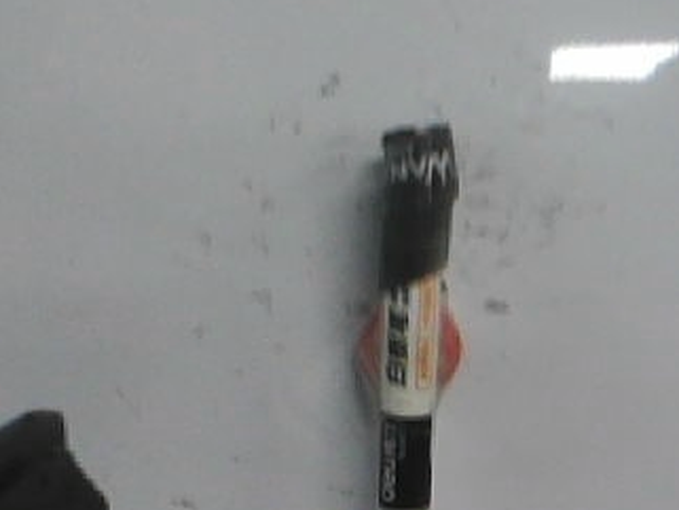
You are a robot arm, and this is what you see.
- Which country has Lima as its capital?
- Peru
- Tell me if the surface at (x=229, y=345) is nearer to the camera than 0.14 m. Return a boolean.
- False
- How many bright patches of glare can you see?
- one
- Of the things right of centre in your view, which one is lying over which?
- a marker over a red object
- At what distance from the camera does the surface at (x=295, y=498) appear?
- Approximately 0.33 m
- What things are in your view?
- a marker, a red object, a white surface, a dark object at the lower left
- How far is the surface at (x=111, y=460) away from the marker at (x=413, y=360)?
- Approximately 0.10 m
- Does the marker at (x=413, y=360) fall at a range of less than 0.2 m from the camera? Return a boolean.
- False
